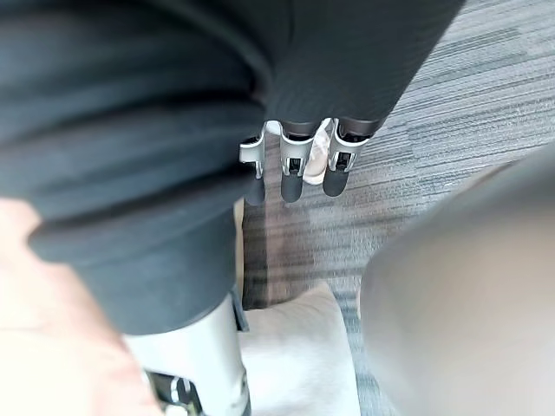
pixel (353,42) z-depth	0.061 meters
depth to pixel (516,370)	0.079 meters
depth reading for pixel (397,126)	0.576 meters
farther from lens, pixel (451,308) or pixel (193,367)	pixel (451,308)
